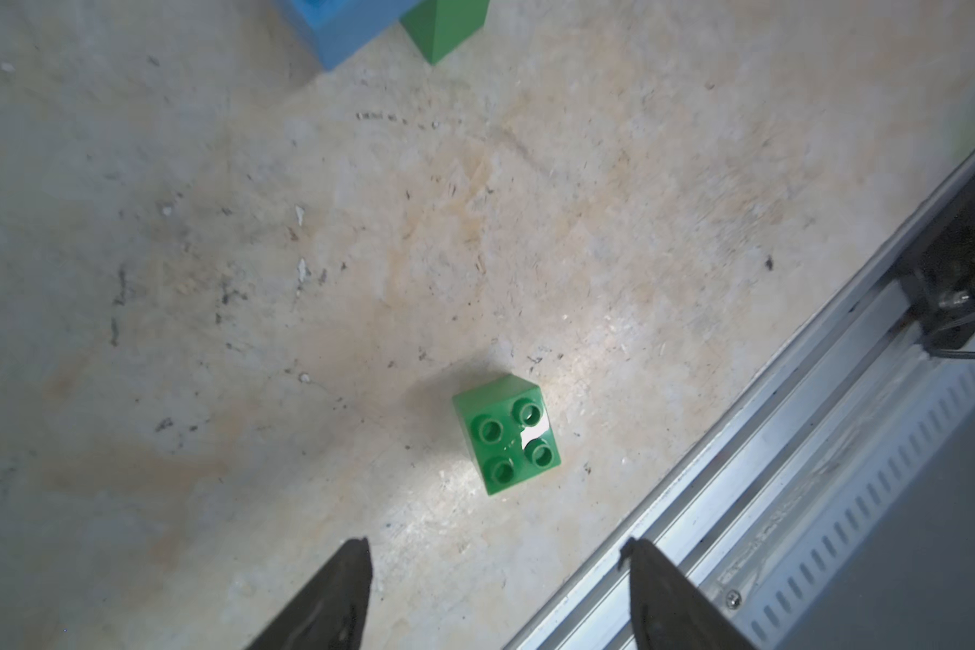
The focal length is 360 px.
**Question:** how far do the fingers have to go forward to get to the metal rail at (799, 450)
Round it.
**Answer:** Around 10 cm.

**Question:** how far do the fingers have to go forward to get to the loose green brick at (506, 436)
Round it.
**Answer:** Around 4 cm.

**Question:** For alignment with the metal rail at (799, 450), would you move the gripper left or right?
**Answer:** Right.

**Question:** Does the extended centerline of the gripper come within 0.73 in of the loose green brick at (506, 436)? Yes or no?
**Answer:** Yes.

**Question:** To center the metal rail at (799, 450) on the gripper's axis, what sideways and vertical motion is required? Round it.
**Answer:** 19 cm right / 6 cm down.

